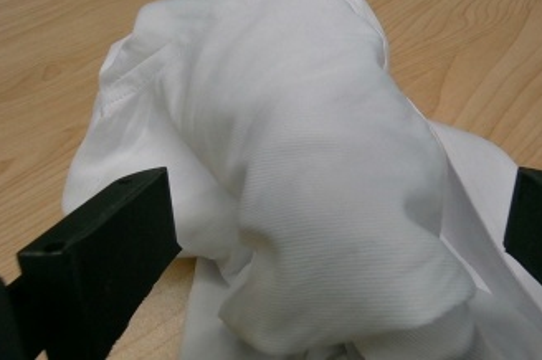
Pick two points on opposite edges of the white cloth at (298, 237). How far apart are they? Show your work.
Actual size: about 13.3 cm
Edge pixels: (186, 327), (441, 125)
Size in pixels = sqrt((441 - 186)^2 + (327 - 125)^2) = 325 px
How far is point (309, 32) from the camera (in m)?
0.110
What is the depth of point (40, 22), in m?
0.256
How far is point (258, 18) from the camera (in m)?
0.119
